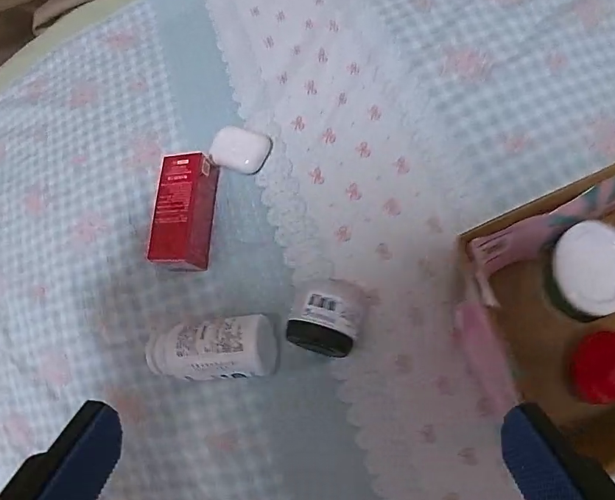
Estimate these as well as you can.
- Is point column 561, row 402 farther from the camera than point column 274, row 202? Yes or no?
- no
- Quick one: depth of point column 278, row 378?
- 0.353 m
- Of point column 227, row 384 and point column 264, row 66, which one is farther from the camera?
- point column 264, row 66
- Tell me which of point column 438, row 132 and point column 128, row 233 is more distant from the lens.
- point column 128, row 233
